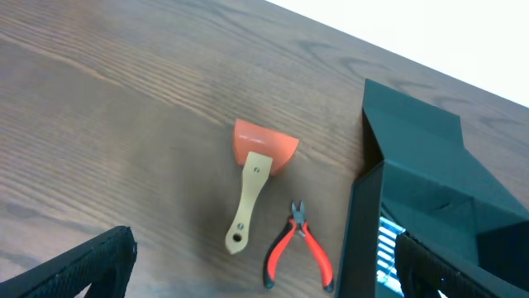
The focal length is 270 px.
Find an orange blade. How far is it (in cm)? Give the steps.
Pixel: (256, 139)
Edges: (234, 140), (290, 158)
Size in pixels = √((290 - 234)² + (158 - 140)²) = 59 px
True size ≈ 8.1 cm
Distance = focal length × true size / size in pixels = 270 × 8.1 / 59 = 37.1 cm
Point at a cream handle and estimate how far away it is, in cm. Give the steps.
Pixel: (258, 165)
Edges: (230, 252), (261, 154)
Size in pixels = √((261 - 230)² + (252 - 154)²) = 103 px
True size ≈ 12.7 cm
Distance = focal length × true size / size in pixels = 270 × 12.7 / 103 = 33.3 cm
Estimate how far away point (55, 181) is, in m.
0.299
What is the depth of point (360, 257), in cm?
28.3
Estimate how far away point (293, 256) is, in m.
0.316
